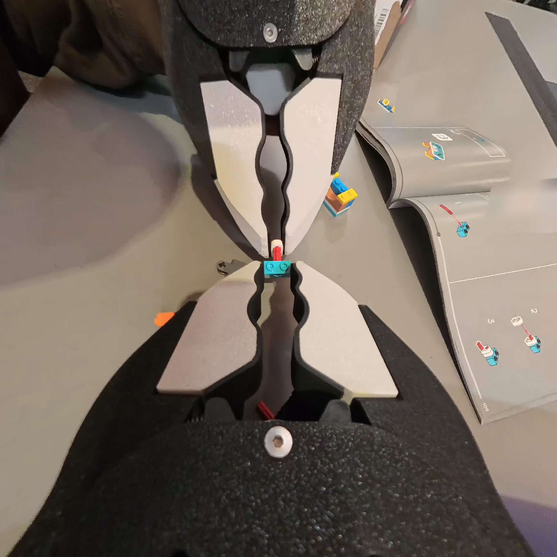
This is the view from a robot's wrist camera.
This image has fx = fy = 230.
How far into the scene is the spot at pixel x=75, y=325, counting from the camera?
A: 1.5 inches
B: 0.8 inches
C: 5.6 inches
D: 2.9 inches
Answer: C: 5.6 inches
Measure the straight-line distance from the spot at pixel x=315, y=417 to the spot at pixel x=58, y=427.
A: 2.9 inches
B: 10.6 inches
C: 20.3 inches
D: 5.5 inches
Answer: D: 5.5 inches
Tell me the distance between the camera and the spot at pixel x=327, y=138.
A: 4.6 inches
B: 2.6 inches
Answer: A: 4.6 inches
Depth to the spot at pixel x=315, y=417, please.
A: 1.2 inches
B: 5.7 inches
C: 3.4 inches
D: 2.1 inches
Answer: B: 5.7 inches
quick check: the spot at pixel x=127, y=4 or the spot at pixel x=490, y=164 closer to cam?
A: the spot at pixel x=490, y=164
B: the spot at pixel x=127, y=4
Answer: B: the spot at pixel x=127, y=4
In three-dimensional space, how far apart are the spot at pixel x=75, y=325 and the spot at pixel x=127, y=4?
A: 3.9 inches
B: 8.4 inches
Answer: B: 8.4 inches
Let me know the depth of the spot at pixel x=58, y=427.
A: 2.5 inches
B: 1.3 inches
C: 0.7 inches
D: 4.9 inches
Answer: D: 4.9 inches
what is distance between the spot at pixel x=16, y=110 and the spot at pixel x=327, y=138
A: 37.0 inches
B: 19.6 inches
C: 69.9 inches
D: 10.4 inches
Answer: D: 10.4 inches
